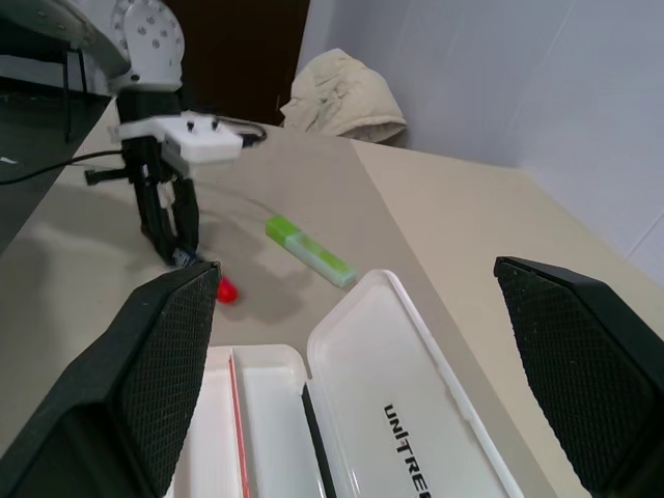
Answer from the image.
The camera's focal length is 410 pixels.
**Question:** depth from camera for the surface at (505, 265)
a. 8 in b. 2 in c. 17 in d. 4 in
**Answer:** d

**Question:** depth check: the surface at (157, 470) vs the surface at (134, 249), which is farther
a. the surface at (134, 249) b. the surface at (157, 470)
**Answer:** a

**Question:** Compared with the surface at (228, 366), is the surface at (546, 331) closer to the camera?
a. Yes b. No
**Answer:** a

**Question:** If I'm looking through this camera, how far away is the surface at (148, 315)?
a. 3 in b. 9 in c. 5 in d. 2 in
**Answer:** a

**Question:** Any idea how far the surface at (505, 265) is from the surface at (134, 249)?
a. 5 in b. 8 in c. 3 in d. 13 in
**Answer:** d

